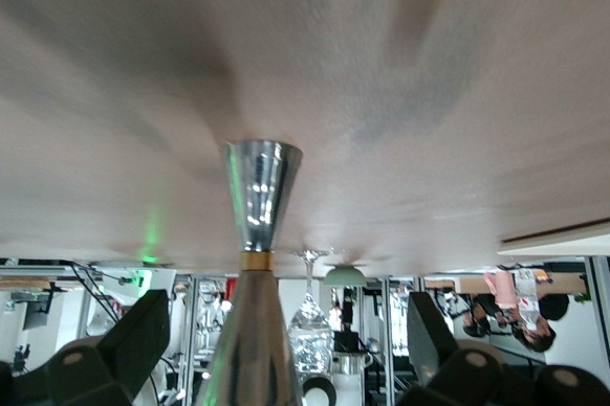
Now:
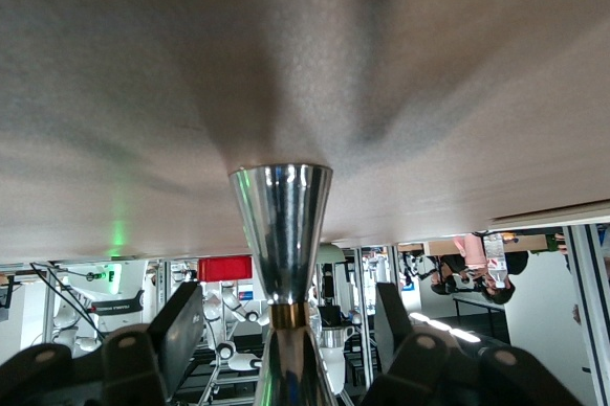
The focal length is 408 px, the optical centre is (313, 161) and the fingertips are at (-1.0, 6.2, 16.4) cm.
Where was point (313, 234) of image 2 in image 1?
[281, 202]
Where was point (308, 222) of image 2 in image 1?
[277, 190]
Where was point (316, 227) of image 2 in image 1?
[284, 197]
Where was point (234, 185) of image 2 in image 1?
[223, 159]
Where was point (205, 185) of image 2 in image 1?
[205, 161]
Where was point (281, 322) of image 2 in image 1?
[247, 266]
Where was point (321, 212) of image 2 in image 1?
[289, 186]
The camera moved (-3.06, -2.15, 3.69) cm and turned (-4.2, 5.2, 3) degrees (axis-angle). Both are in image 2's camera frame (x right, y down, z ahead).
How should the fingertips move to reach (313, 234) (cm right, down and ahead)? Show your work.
Same point in image 1: (281, 202)
Lens distortion: small
Corrected for the turn = (281, 202) rotated by (4.2, -5.2, -3) degrees = (245, 175)
Shift in x = 245 − 313 = -68 px
Pixels from centre = 245 − 313 = -68 px
Depth = (focal length × move right − pixels from centre × move ahead) / shift = (408 × (-3.06) − (-68) × 3.69) / (-68) = (-1248.48 − (-250.92)) / (-68) = -997.56 / (-68) = 14.7 cm
Right of the camera = (x − centre x) × depth / focal length = (313 − 313) × 14.7 / 408 = 0.0 cm
Down from the camera = (y − centre y) × depth / focal length = (234 − 161) × 14.7 / 408 = 2.6 cm
From the fingertips = (right, down, depth) − fingertips = (0.0, 2.6, 14.7) − (-1.0, 6.2, 16.4) = (1.0, -3.6, -1.7) cm
Is that point where the fingertips would close? no
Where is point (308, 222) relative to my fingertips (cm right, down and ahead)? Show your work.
Same point in image 1: (277, 190)
Lens distortion: small
Corrected for the turn = (277, 190) rotated by (4.2, -5.2, -3) degrees = (240, 163)
Shift in x = 240 − 308 = -68 px
Pixels from centre = 240 − 313 = -73 px
Depth = (focal length × move right − pixels from centre × move ahead) / shift = (408 × (-3.06) − (-73) × 3.69) / (-68) = (-1248.48 − (-269.37)) / (-68) = -979.11 / (-68) = 14.4 cm
Right of the camera = (x − centre x) × depth / focal length = (308 − 313) × 14.4 / 408 = -0.2 cm
Down from the camera = (y − centre y) × depth / focal length = (222 − 161) × 14.4 / 408 = 2.2 cm
From the fingertips = (right, down, depth) − fingertips = (-0.2, 2.2, 14.4) − (-1.0, 6.2, 16.4) = (0.8, -4.0, -2.0) cm
Is that point where the fingertips would close? no
